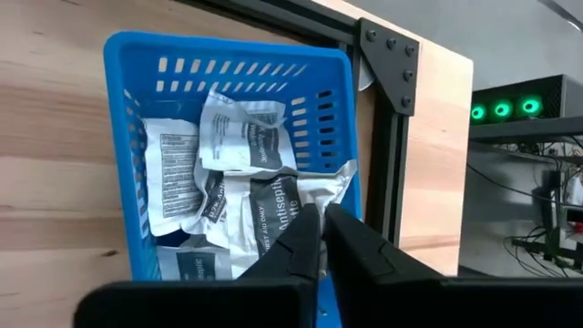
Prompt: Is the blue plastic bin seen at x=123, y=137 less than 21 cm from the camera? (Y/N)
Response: Y

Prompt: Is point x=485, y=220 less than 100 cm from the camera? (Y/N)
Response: N

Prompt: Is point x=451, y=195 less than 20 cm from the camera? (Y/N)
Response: N

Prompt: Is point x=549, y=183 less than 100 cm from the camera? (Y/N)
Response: N

